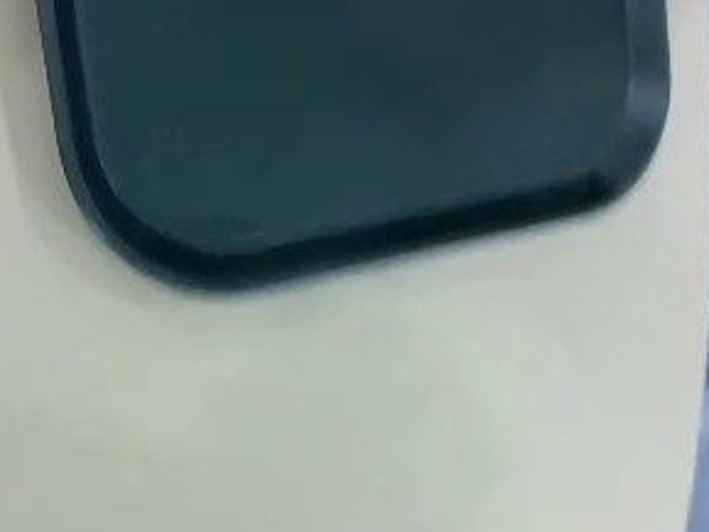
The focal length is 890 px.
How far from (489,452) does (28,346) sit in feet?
0.68

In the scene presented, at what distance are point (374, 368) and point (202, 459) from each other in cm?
7.6

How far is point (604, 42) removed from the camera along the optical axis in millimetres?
371

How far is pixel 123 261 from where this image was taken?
273 mm

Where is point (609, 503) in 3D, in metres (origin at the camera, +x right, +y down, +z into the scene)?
(0.135, 0.119, 0.437)

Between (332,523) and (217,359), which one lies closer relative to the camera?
(217,359)

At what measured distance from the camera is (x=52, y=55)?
9.72 inches

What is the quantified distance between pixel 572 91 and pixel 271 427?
18.7 cm

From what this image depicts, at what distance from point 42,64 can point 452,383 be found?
206 millimetres

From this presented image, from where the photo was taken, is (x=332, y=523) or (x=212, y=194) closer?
(x=212, y=194)

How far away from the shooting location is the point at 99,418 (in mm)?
291

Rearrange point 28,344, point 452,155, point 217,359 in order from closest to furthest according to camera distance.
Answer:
point 28,344
point 217,359
point 452,155

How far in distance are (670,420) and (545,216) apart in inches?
6.38

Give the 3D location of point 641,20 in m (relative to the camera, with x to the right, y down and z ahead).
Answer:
(0.131, -0.109, 0.375)

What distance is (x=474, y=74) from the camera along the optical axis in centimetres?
33.9

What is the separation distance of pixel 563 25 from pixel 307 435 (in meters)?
0.20

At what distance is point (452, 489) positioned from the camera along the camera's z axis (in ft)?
1.24

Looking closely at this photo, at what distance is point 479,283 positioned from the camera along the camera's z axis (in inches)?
14.29

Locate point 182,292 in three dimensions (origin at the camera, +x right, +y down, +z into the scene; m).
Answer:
(-0.058, 0.009, 0.299)

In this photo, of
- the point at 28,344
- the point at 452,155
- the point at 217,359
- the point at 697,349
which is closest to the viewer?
the point at 28,344

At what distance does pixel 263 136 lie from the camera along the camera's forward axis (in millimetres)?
300

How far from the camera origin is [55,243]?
0.27 m

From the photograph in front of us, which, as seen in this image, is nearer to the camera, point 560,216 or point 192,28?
point 192,28
